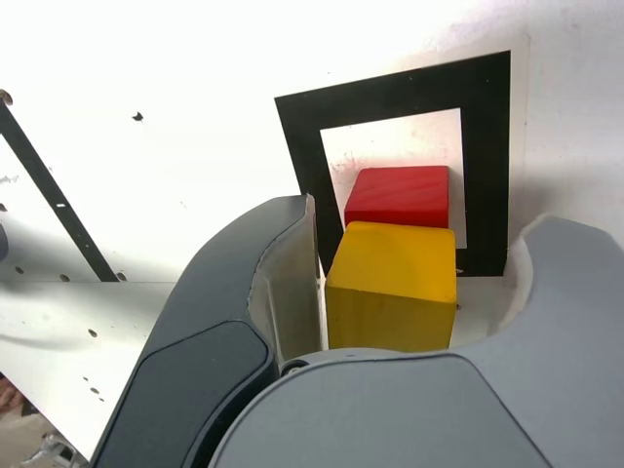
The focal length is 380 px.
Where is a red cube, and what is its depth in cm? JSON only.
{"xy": [393, 195], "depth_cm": 15.5}
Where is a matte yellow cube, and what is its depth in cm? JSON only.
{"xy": [391, 287], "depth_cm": 11.7}
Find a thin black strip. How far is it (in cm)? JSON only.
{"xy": [61, 214], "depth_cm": 26.7}
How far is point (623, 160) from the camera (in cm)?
14.9
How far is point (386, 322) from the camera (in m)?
0.121
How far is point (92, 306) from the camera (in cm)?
32.4
